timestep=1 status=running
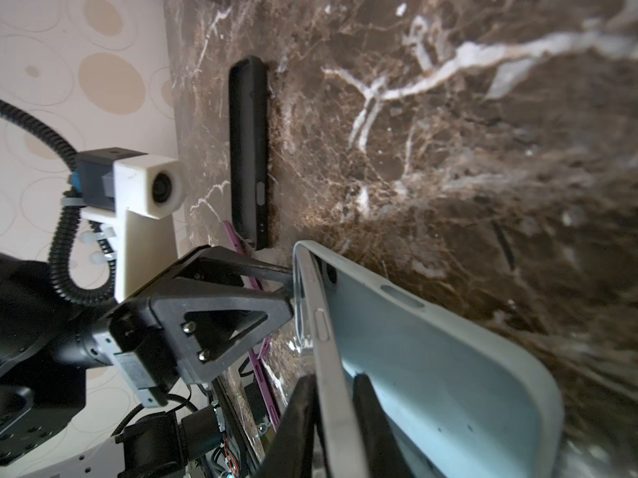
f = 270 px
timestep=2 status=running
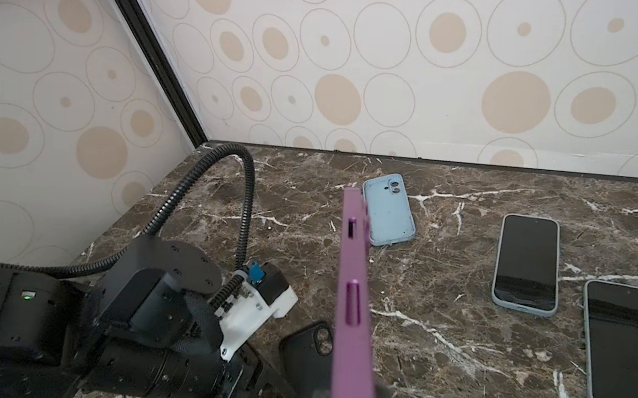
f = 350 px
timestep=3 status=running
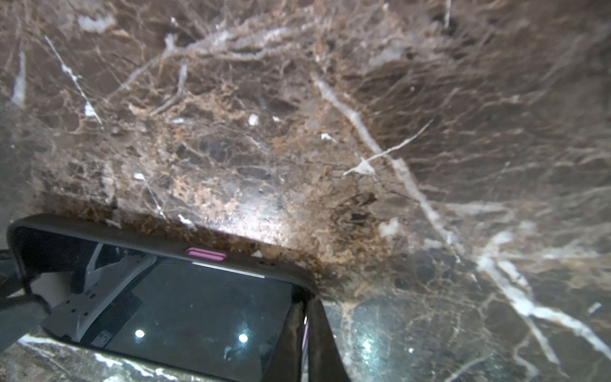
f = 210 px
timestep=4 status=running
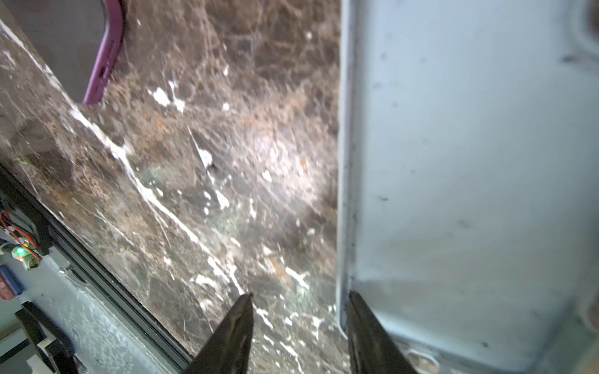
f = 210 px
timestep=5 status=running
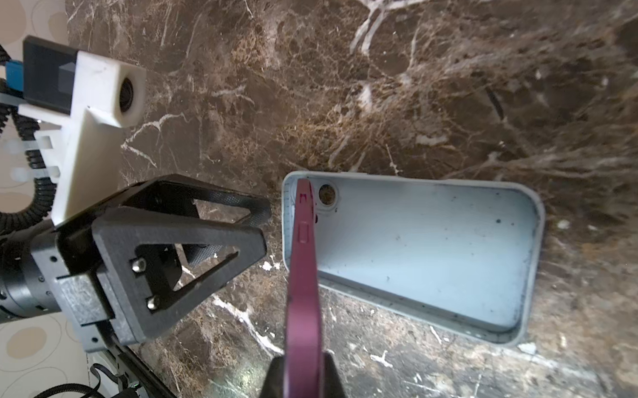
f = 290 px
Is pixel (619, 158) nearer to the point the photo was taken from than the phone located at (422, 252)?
yep
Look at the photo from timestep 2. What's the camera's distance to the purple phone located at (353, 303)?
From the lens, the purple phone located at (353, 303) is about 8.6 cm away.
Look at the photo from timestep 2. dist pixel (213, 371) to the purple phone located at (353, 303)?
Between pixel (213, 371) and the purple phone located at (353, 303), the distance is 28.8 cm.
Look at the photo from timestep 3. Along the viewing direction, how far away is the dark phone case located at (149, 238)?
The z-distance from the camera to the dark phone case located at (149, 238) is 10.3 cm.
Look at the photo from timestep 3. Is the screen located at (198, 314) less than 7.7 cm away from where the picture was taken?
nope
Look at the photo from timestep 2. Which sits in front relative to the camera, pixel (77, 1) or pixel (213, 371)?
In the depth comparison of pixel (77, 1) and pixel (213, 371), the closer one is pixel (213, 371).
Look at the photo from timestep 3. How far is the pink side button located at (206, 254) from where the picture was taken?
The scene depth at the pink side button located at (206, 254) is 9.8 cm.
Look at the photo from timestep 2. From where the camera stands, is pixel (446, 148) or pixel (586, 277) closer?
The nearer to the camera, of pixel (446, 148) and pixel (586, 277), is pixel (586, 277).
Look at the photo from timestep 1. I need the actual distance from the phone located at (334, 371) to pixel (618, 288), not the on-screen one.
The vector from the phone located at (334, 371) to pixel (618, 288) has a length of 7.8 cm.
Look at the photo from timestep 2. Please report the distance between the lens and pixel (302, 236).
The distance between the camera and pixel (302, 236) comes out to 59.6 cm.
